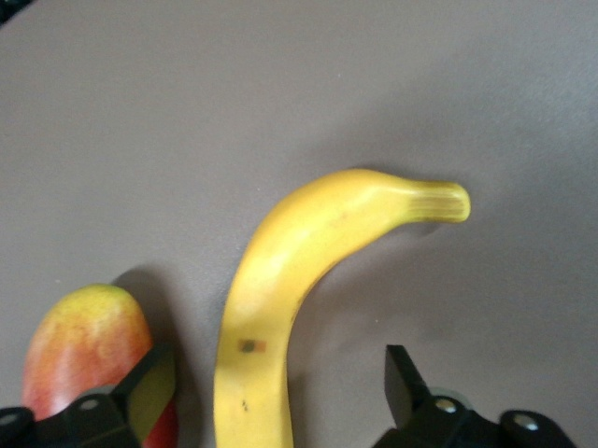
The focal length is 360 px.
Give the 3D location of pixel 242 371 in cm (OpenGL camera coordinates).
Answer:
(-2.5, -6.1, -15.4)

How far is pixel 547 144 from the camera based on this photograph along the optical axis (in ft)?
0.530

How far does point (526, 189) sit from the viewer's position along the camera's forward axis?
0.164 m

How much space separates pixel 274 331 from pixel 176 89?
5.46 inches

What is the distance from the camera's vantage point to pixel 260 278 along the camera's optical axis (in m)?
0.152

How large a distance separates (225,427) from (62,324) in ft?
0.288

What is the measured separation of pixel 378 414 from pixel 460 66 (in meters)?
0.174

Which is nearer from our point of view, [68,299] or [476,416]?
[476,416]

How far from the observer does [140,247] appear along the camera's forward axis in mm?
204

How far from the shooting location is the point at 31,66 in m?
0.212

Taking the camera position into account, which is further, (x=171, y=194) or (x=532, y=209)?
(x=171, y=194)

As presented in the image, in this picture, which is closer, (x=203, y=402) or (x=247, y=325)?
(x=247, y=325)

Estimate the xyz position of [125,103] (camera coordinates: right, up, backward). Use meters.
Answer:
(-0.099, 0.070, -0.202)

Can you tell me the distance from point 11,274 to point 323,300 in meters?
0.194

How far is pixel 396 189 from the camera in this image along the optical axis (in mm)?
150

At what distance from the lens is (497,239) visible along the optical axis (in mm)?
168

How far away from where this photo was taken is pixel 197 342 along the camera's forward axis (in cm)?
20.0

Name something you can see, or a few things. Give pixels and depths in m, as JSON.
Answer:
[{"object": "red-yellow mango", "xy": [87, 346], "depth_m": 0.162}]
